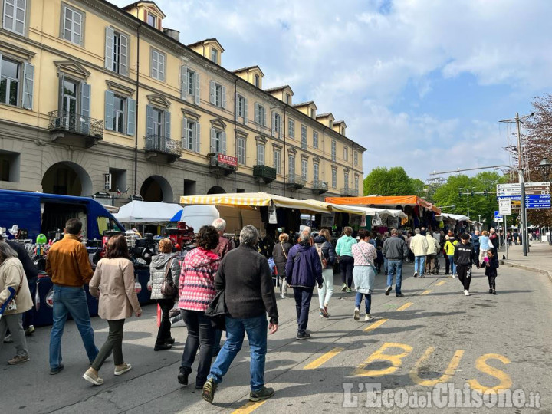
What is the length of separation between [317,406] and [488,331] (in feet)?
14.1

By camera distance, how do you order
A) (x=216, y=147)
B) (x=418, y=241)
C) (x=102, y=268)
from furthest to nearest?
(x=216, y=147), (x=418, y=241), (x=102, y=268)

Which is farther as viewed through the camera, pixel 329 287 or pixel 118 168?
pixel 118 168

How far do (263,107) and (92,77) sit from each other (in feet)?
55.6

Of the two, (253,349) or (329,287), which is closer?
(253,349)

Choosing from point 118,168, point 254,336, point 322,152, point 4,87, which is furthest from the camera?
point 322,152

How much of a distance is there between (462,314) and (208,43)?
27.4 metres

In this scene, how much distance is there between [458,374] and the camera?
4855 millimetres

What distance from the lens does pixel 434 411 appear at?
3.92 meters

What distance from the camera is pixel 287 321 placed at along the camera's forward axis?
8.02 meters

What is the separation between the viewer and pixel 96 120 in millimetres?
21500

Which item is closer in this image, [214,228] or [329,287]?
[214,228]

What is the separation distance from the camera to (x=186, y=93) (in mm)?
27672

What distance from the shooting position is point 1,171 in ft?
64.2

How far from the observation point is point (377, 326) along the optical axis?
24.6 ft

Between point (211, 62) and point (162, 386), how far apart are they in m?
27.8

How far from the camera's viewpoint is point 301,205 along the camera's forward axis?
1437 centimetres

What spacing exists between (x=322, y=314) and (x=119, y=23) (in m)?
21.3

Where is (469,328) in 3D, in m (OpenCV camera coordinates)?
(3.32, 2.08, 7.15)

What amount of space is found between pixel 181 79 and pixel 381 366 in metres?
25.5

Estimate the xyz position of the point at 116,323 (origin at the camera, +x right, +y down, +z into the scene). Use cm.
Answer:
(-183, 134, 478)

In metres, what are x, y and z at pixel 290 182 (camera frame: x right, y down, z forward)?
(1.38, -2.22, 38.41)

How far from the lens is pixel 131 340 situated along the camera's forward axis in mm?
6746
